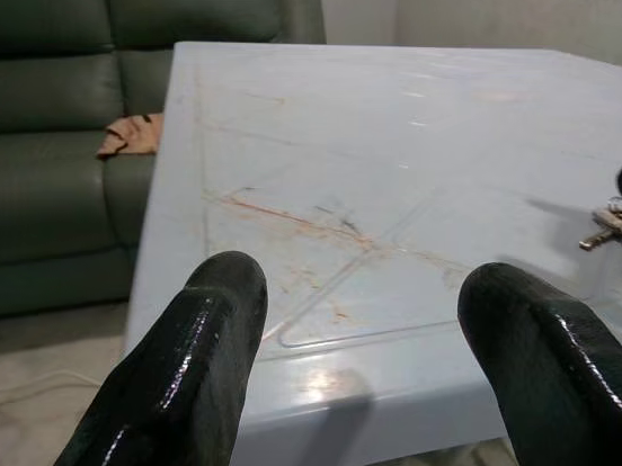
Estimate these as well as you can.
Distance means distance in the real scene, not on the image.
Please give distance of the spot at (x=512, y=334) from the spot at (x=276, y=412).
0.116m
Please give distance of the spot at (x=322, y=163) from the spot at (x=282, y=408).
0.234m
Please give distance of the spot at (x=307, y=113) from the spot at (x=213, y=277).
0.425m
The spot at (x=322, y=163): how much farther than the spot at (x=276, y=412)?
0.200m
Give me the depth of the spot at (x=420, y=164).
0.376m
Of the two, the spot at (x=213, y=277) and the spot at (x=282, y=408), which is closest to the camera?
the spot at (x=213, y=277)
